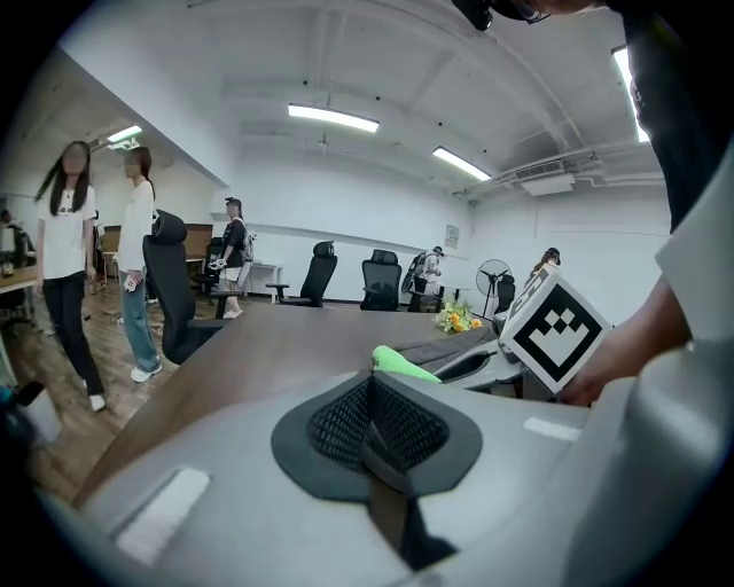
<question>Is the surface at (470, 286) less than 6 metres away from where the picture was taken? Reply YES or NO.</question>
<answer>YES</answer>
<question>Give an estimate of the distance between the surface at (467, 167) and the surface at (276, 177). [m] Round it.</question>
<answer>Around 3.4 metres.</answer>
<question>The surface at (476, 244) is how far from the camera? [m] Round it.</question>
<answer>It's roughly 4.0 metres from the lens.</answer>
